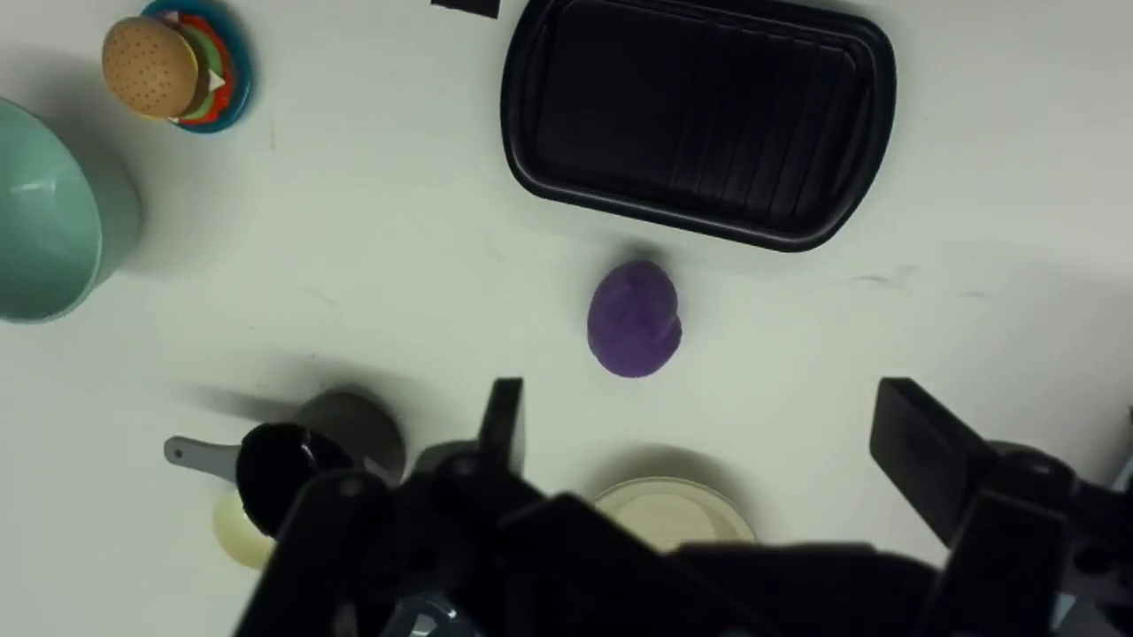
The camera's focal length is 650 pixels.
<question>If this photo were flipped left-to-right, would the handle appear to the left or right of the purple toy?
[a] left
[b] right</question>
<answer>[b]</answer>
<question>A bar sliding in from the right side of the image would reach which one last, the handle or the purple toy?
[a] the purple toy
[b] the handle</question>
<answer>[b]</answer>
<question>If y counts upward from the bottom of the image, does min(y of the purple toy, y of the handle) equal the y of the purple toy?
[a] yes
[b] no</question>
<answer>[b]</answer>
